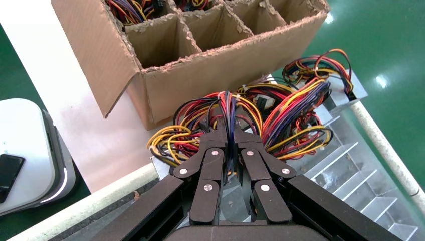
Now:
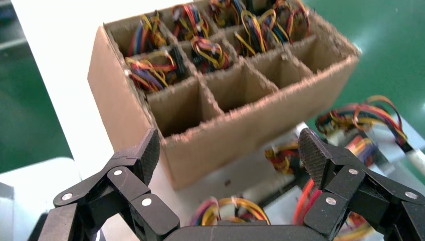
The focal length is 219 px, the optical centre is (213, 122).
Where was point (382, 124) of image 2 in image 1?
[336, 74]
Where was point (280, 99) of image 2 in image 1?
[254, 42]
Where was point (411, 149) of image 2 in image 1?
[355, 99]
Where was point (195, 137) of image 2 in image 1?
[174, 68]
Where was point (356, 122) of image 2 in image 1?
[316, 72]
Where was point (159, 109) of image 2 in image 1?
[136, 41]
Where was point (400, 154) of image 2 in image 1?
[345, 102]
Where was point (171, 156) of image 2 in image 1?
[149, 85]
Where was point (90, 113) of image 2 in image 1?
[53, 45]
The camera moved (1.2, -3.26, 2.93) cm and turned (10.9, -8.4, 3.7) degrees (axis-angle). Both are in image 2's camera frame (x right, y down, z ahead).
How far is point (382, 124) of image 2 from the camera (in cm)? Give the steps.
In image 1: (336, 74)
Lens distortion: small
Without the rotation = (336, 74) rotated by (-10.9, 8.4, -3.7) degrees = (376, 104)
Shift in y = 104 - 124 = -20 px
Pixels from centre = 104 - 122 = -18 px
Depth = (focal length * move down - pixels from centre * move ahead) / shift = (219 * (-3.26) - (-18) * 2.93) / (-20) = (-713.94 - (-52.74)) / (-20) = -661.2 / (-20) = 33.1 cm
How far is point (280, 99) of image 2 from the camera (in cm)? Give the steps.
In image 1: (254, 42)
Lens distortion: small
Without the rotation = (254, 42) rotated by (-10.9, 8.4, -3.7) degrees = (282, 81)
Shift in y = 81 - 99 = -18 px
Pixels from centre = 81 - 122 = -41 px
Depth = (focal length * move down - pixels from centre * move ahead) / shift = (219 * (-3.26) - (-41) * 2.93) / (-18) = (-713.94 - (-120.13)) / (-18) = -593.81 / (-18) = 33.0 cm
